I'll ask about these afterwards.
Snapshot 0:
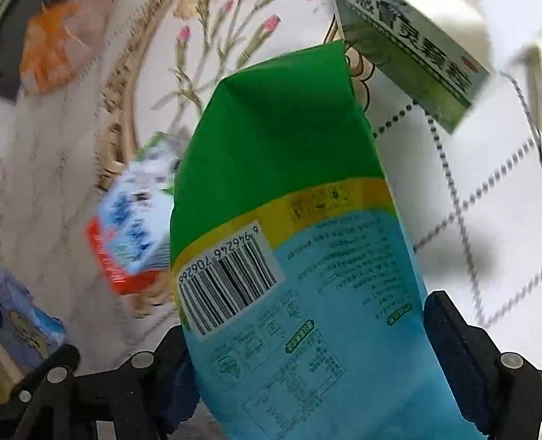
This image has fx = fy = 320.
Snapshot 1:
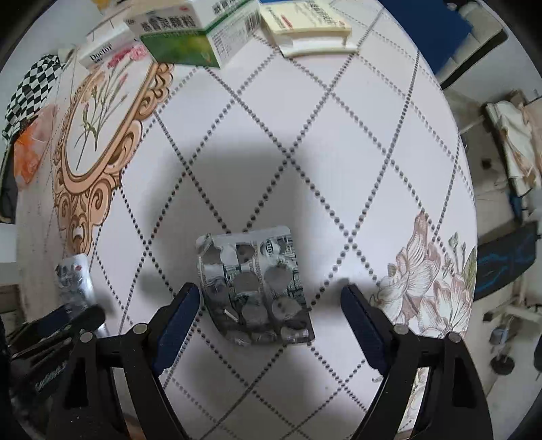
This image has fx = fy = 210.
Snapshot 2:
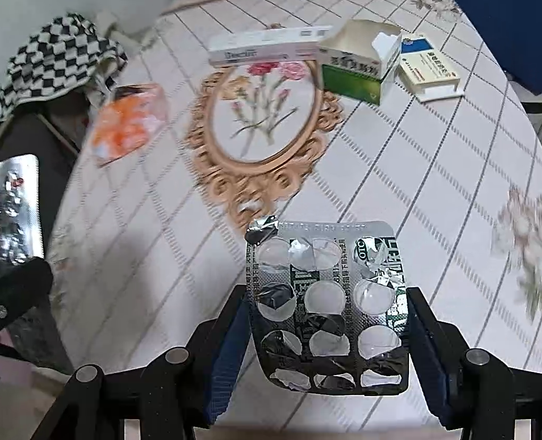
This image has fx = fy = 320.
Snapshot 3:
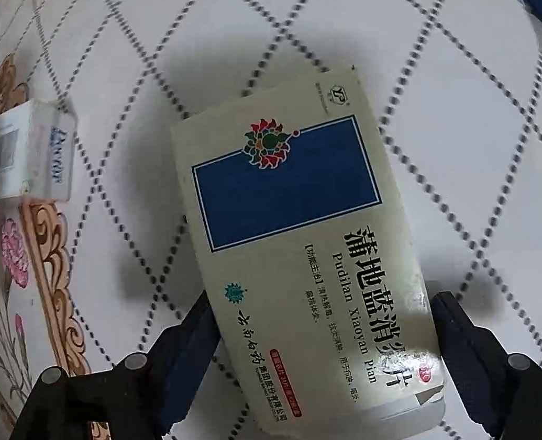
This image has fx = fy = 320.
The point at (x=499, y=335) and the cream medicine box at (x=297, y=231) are 107 millimeters apart.
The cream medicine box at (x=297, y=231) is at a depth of 94 millimeters.
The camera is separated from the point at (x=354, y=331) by 90 millimeters.
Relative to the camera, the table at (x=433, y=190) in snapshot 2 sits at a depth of 294 millimeters.
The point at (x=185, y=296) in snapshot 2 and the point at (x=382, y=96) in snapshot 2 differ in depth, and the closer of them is the point at (x=185, y=296) in snapshot 2.
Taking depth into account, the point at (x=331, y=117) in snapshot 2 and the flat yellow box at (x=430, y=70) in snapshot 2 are 155 millimeters apart.
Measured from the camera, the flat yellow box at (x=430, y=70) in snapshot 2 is 354 millimeters away.
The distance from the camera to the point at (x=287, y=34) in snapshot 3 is 135 millimeters.
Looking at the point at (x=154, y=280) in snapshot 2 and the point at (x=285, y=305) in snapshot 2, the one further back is the point at (x=154, y=280) in snapshot 2.
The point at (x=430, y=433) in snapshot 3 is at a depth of 120 millimeters.
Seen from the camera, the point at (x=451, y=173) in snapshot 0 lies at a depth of 158 millimeters.
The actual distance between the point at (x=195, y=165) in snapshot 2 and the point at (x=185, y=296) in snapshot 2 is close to 158 millimeters.
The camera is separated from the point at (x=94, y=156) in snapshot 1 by 210 millimeters.
